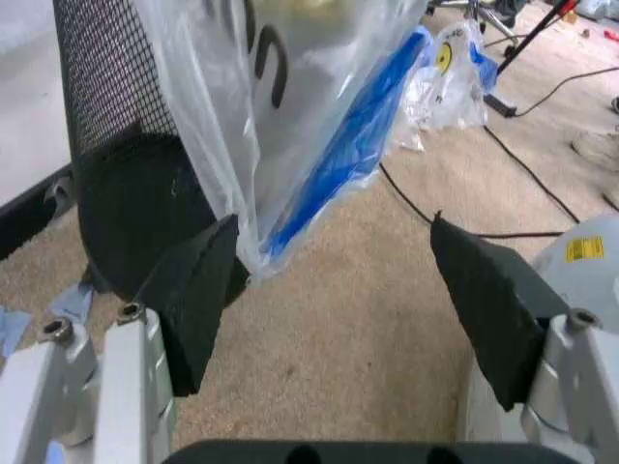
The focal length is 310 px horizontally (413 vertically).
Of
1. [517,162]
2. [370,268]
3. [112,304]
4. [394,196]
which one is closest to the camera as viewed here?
[112,304]

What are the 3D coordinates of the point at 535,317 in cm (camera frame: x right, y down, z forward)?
(6.2, 1.7, 8.5)

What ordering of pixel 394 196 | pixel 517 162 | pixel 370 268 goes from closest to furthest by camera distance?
pixel 370 268 < pixel 394 196 < pixel 517 162

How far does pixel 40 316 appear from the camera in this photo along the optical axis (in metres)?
0.379

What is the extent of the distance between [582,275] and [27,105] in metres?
0.637

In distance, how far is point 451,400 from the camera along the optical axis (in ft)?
1.452

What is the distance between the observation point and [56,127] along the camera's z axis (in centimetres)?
43.4

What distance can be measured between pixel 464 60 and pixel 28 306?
1058 mm

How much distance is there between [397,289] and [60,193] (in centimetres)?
54.0

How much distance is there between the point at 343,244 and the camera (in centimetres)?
58.3

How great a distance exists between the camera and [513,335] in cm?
9.2

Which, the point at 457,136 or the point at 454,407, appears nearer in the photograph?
the point at 454,407

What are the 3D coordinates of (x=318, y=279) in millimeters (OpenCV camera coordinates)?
(19, 57, 520)

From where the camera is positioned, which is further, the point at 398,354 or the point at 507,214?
the point at 507,214

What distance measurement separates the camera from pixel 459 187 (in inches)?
31.57

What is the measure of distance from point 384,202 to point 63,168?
573 millimetres

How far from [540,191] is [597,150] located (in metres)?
0.488

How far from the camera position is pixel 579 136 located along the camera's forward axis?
1188mm

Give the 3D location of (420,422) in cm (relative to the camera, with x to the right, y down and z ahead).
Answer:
(14.9, 18.6, 41.3)

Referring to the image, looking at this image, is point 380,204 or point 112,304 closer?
point 112,304

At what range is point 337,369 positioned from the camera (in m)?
0.432

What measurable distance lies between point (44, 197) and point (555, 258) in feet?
2.135

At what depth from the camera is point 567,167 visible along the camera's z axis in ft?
3.382
